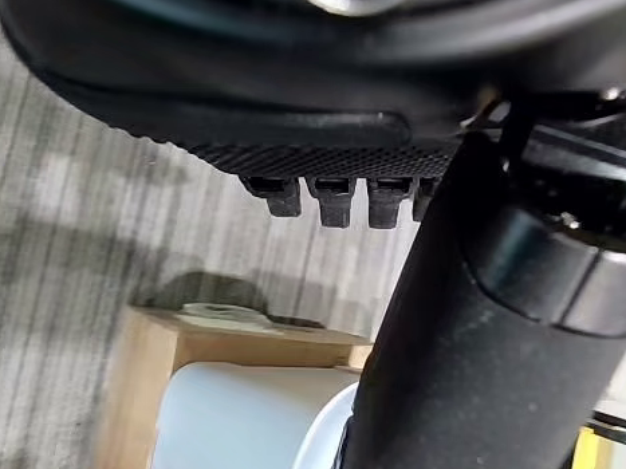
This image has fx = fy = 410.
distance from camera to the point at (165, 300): 67.1 cm
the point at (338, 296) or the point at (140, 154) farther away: The point at (338, 296)
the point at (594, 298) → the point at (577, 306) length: 0.3 cm
